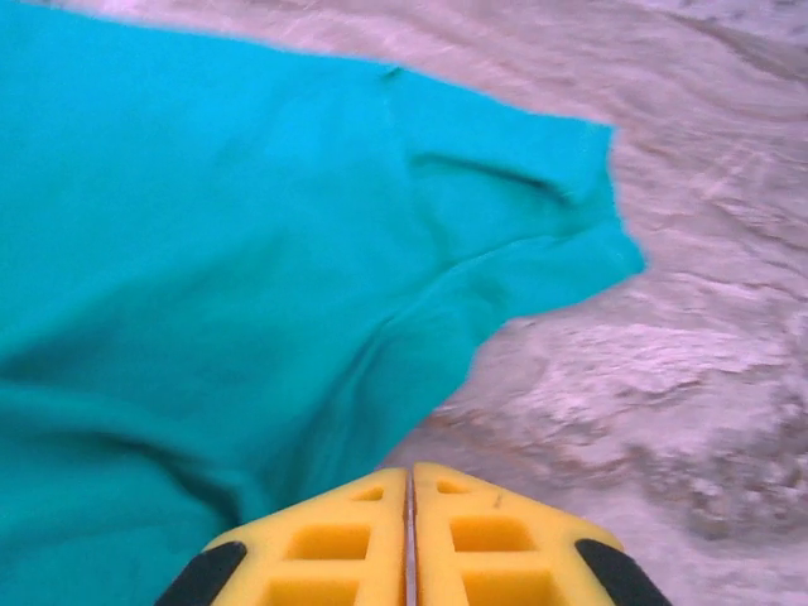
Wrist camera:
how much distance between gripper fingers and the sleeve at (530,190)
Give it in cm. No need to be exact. The fingertips are 21 centimetres from the sleeve at (530,190).
